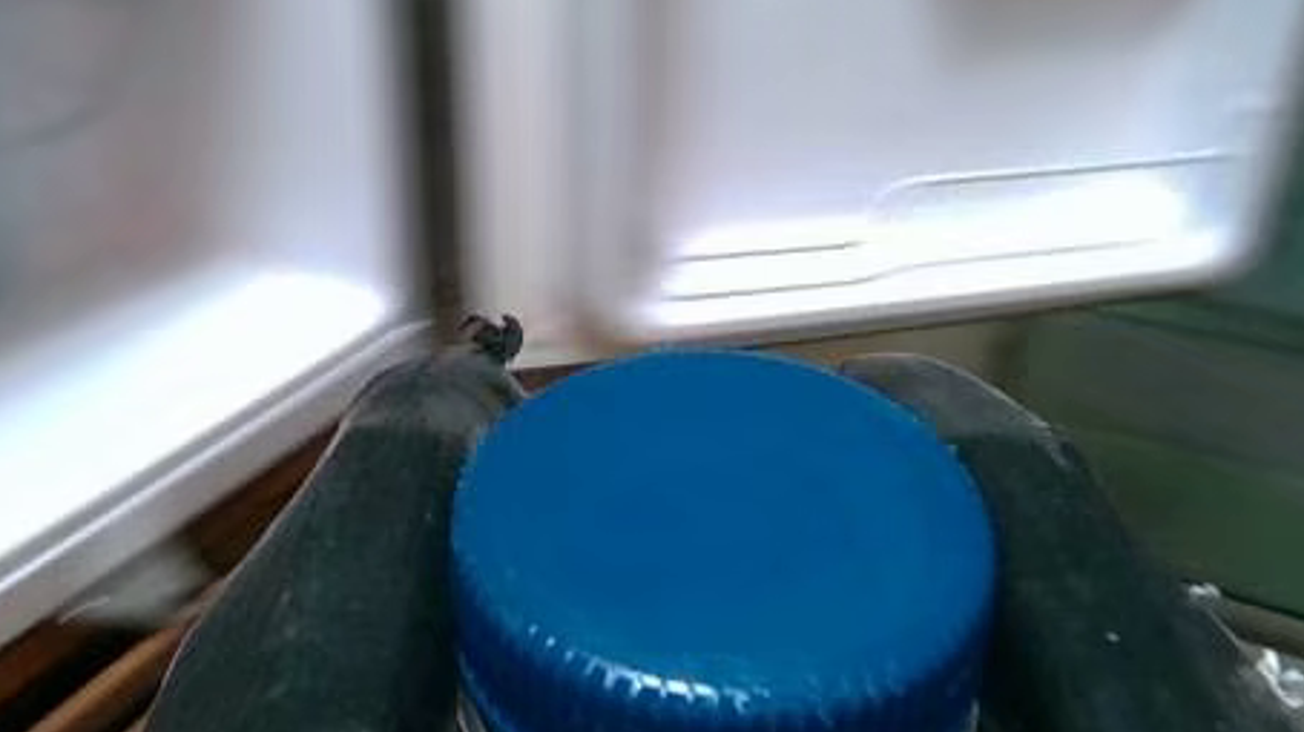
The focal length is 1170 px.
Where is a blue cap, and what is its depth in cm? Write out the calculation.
Position in the image: (725, 558)
Opposite edges: (458, 611), (986, 611)
Size in the image = 986 − 458 = 528 px
Real size ≈ 2.8 cm
Distance = focal length × real size / size in the image = 1170 × 2.8 / 528 = 6.2 cm
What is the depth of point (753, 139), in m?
0.52
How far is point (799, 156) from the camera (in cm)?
52.6
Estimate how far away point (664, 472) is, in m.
0.07
